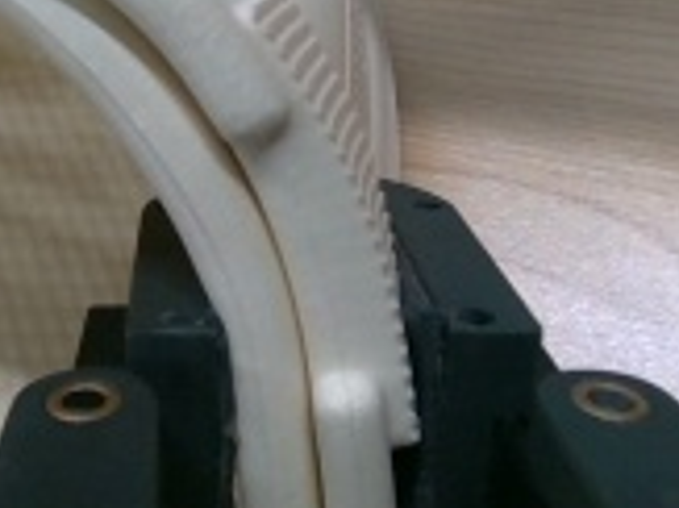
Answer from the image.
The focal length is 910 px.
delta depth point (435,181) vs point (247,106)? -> ~9.3 cm
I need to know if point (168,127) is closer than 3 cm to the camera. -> Nope
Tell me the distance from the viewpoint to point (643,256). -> ~15.1 cm
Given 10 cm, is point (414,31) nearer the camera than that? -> Nope
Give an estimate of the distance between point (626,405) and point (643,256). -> ~8.0 cm
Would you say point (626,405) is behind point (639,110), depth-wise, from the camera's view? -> Nope
